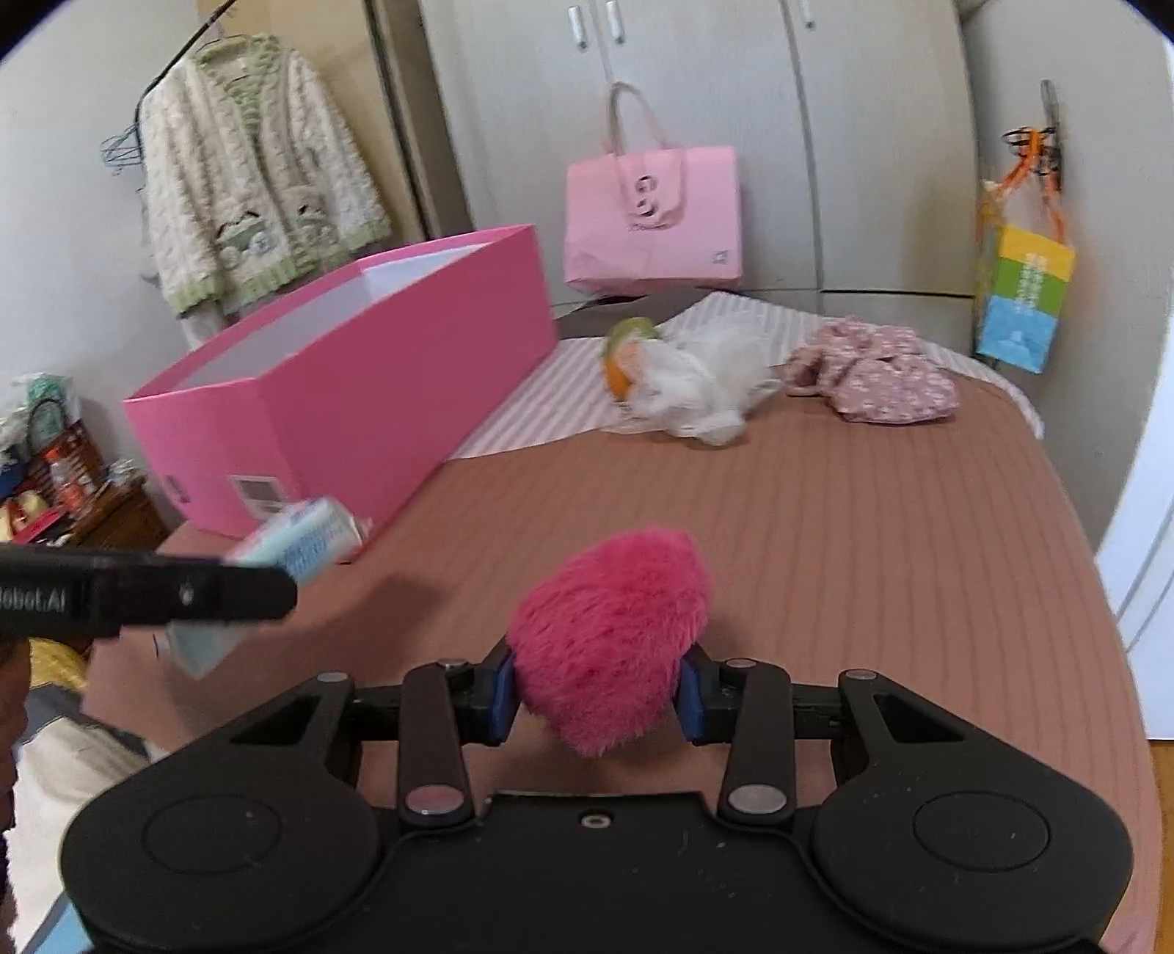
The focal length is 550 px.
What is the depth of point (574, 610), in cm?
11.7
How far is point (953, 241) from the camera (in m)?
0.795
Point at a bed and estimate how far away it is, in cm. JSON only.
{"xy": [844, 558], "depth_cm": 20.8}
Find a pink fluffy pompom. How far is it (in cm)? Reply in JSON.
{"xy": [610, 639], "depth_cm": 11.1}
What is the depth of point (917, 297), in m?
0.896
